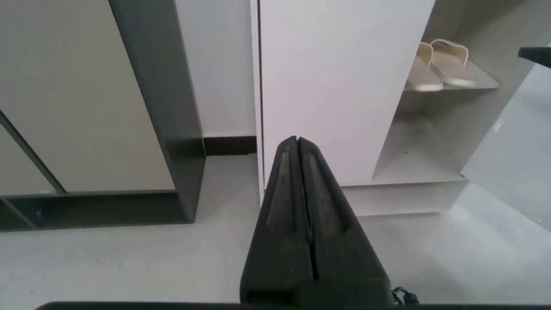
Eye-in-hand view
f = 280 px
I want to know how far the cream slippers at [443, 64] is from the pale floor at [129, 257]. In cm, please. Around 81.1cm
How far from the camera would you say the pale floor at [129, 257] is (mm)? Around 650mm
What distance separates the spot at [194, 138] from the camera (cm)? Around 75.2cm
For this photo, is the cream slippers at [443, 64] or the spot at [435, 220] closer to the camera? The cream slippers at [443, 64]
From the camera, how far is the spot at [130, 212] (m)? Around 0.706m
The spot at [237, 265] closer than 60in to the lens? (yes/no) Yes
